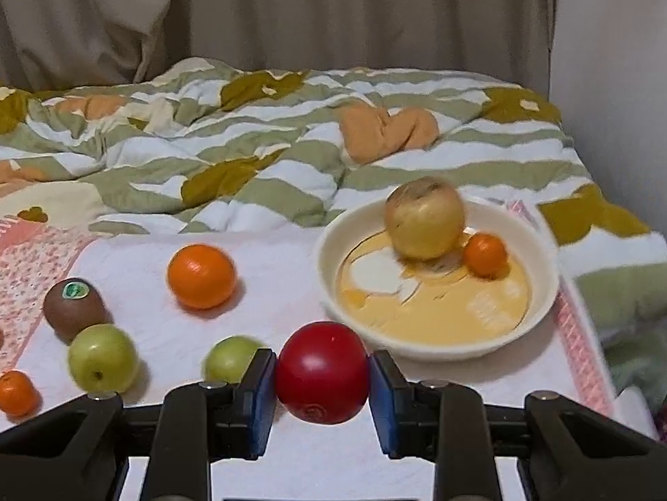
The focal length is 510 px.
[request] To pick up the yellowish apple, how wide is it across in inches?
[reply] The estimated width of the yellowish apple is 2.6 inches.
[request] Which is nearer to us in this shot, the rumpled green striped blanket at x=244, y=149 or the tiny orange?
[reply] In the comparison between the rumpled green striped blanket and the tiny orange, the closer to the camera is the tiny orange.
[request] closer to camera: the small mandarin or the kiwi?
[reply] In this photo, of the small mandarin and the kiwi, the one closer to the camera is the small mandarin.
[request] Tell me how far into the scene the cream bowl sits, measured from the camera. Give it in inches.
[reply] Relative to the camera, the cream bowl sits at a depth of 14.4 inches.
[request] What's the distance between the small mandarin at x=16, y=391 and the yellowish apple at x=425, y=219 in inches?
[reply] The yellowish apple lies at a distance from the small mandarin of about 13.8 inches.
